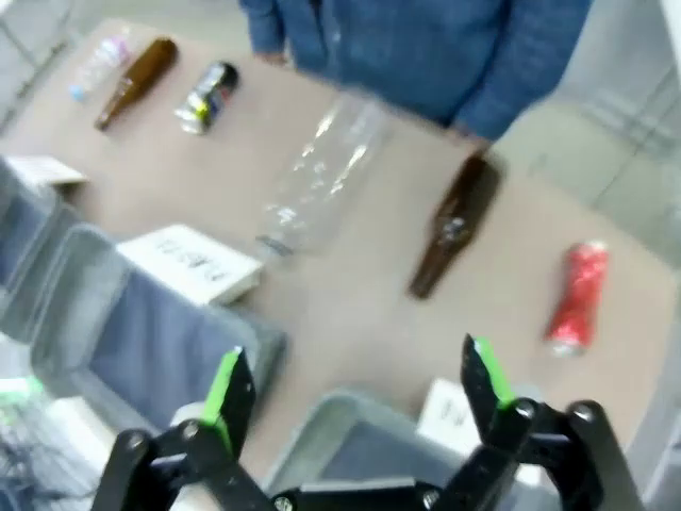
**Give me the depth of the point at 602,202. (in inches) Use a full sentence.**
From the lens, the point at 602,202 is about 51.7 inches away.

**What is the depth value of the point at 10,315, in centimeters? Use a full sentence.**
Looking through the camera, the point at 10,315 is about 38.1 centimeters away.

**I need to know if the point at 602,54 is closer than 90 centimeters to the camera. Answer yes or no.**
no

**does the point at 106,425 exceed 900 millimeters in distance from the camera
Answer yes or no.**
no

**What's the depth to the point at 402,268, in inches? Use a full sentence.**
The range from the camera to the point at 402,268 is 17.7 inches.

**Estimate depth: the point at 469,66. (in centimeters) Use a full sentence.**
In camera coordinates, the point at 469,66 has a depth of 45.4 centimeters.

